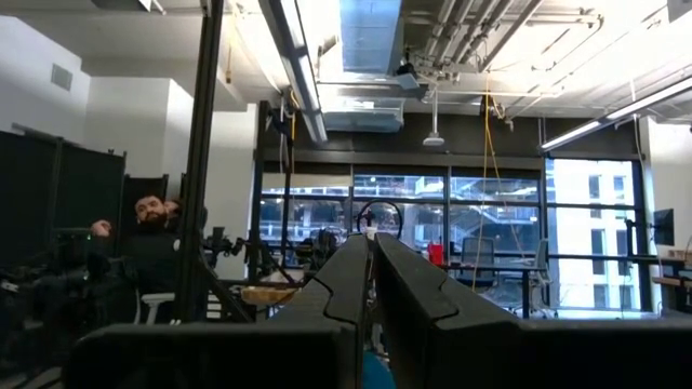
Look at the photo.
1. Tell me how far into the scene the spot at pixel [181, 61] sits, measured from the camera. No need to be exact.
It's 3.7 m away.
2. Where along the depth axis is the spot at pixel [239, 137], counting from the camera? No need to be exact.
4.3 m.
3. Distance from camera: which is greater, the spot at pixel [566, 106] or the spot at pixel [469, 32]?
The spot at pixel [566, 106] lies farther out.
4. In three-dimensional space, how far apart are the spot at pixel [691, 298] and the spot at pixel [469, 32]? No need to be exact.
Just about 3.0 m.
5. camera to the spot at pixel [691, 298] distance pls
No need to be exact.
Around 3.0 m.
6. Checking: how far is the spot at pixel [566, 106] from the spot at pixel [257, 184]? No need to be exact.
Close to 3.9 m.
